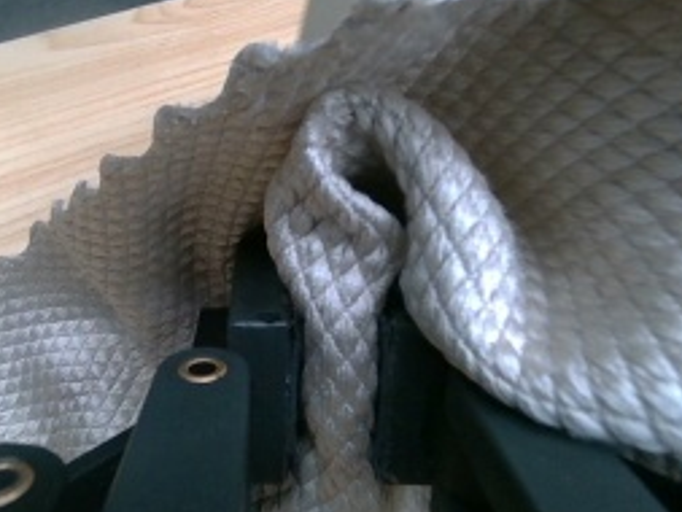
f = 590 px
Operator: I want to know how far the spot at pixel (311, 227) is from the camera. Measure in centimetres. Return JSON.
Robot: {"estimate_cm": 8.1}
Operator: Is the spot at pixel (411, 305) nearer the camera than the spot at pixel (171, 76), or is it the reverse? Return JSON.
Robot: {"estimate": "spot at pixel (411, 305)"}
Operator: Answer this for the image: the spot at pixel (314, 260) closer to the camera than the spot at pixel (157, 25)? Return JSON.
Robot: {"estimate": true}
Operator: please estimate depth for the spot at pixel (373, 163)
Measure in centimetres. Return JSON.
Robot: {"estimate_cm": 8.1}
Operator: Distance, the spot at pixel (171, 76) to the spot at pixel (330, 165) in centimetres? Return JSON.
Robot: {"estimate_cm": 22.1}
